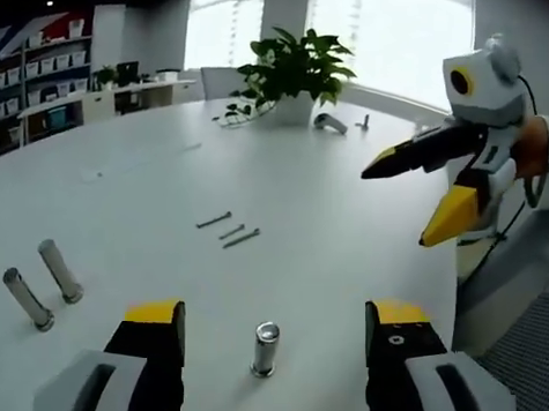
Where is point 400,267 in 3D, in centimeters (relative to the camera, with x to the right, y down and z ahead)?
(15.5, 7.7, 26.6)

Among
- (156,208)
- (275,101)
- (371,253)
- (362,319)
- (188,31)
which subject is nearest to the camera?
(362,319)

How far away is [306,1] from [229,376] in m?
3.037

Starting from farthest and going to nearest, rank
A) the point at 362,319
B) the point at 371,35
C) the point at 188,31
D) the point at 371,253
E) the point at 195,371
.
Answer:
the point at 188,31 → the point at 371,35 → the point at 371,253 → the point at 362,319 → the point at 195,371

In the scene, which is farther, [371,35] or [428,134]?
[371,35]

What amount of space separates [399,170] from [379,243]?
0.113 m

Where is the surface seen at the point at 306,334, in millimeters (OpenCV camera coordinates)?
(28, 111, 187)

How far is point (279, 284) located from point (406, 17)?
8.603ft

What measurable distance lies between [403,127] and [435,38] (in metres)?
1.359

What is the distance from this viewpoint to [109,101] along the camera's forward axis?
2.059m

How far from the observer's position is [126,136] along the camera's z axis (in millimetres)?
591

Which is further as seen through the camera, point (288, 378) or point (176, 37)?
point (176, 37)

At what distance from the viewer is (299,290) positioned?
0.230 m

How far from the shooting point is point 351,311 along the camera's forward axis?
0.211 metres

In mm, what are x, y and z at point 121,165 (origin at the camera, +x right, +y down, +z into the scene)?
(-316, -80, 430)

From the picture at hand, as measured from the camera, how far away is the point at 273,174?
452 millimetres

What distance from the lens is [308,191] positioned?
1.341 ft

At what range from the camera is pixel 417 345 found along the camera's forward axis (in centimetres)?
6.3

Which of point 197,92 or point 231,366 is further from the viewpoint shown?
point 197,92

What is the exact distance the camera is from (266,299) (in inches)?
8.52

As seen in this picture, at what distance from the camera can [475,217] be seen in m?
0.116

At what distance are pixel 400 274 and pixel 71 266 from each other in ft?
1.261

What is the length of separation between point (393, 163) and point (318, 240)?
130 mm
